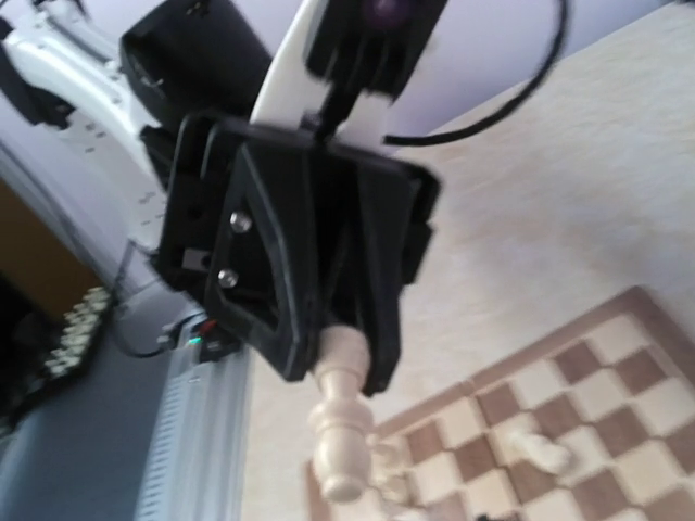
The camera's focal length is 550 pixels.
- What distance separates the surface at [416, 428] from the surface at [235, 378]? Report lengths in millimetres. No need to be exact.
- ~278 mm
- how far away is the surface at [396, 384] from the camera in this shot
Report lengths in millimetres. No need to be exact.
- ~463 mm
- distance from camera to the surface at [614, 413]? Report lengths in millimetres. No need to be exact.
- ~306 mm
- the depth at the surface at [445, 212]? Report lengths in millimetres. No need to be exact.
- ~617 mm
